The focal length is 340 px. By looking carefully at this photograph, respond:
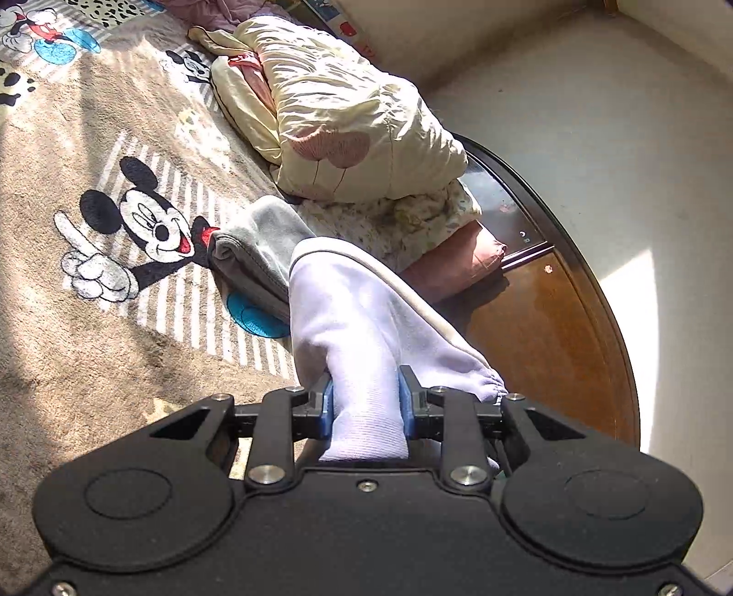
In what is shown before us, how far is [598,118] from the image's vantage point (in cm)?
102.6

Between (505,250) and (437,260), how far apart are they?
0.207m

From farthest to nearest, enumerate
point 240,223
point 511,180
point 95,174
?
point 511,180
point 240,223
point 95,174

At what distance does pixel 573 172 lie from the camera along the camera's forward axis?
3.438 feet

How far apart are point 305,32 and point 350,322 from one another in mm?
1068

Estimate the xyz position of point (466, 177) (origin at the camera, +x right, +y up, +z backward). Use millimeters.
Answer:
(367, 437, -1184)

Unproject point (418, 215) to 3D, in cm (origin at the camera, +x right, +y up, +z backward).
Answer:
(14.7, 23.3, -97.8)

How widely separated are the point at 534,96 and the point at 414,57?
0.649 m

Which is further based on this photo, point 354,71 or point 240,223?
point 354,71

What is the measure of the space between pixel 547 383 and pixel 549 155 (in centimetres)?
87.3

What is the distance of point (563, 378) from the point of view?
78.7 centimetres

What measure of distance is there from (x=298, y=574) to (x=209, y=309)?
407 mm

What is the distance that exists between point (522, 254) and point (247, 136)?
0.840 metres

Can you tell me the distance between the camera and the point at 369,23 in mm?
1231

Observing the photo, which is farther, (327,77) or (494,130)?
(494,130)

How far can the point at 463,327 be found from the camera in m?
0.941

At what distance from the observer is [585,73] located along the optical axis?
3.587ft

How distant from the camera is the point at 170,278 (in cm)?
36.1

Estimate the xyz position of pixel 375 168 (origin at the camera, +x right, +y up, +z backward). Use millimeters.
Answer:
(19, 304, -782)

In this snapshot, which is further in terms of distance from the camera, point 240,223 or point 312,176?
point 312,176

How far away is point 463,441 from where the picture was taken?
0.241ft

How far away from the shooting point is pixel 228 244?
42.0 cm

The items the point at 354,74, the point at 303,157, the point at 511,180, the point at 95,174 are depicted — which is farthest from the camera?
the point at 511,180
